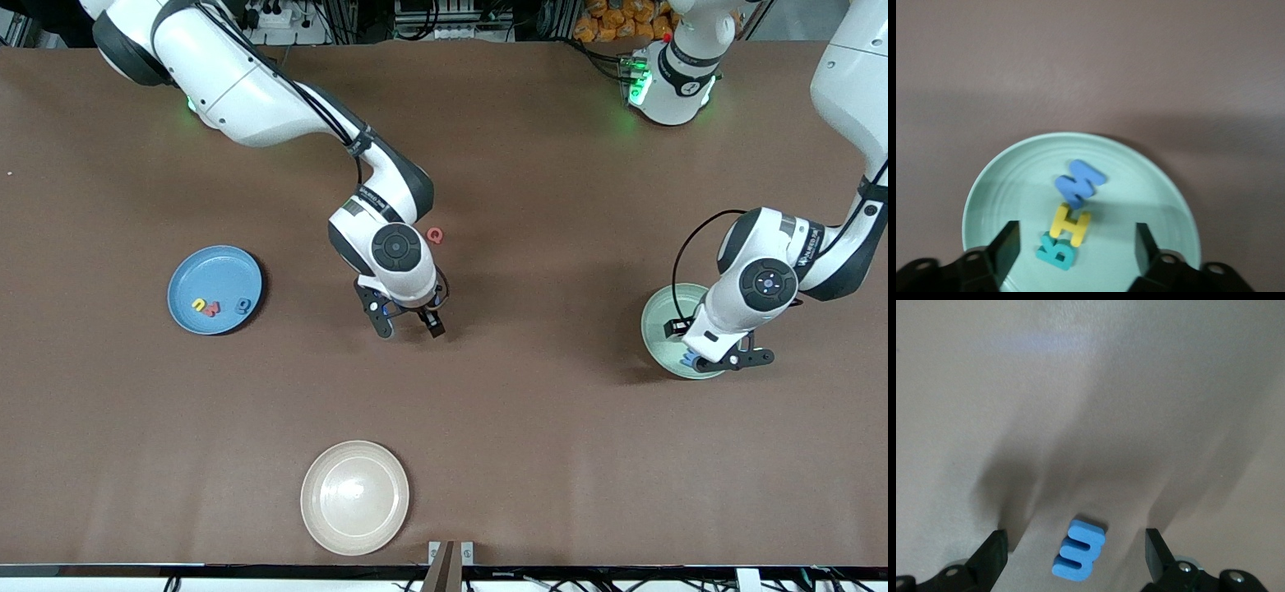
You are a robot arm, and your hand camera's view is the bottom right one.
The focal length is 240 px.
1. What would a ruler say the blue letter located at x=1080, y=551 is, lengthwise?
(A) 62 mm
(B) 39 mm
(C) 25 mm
(B)
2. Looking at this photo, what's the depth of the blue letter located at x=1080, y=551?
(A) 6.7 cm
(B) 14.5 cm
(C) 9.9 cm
(B)
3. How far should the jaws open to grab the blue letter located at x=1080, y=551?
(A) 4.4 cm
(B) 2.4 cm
(B)
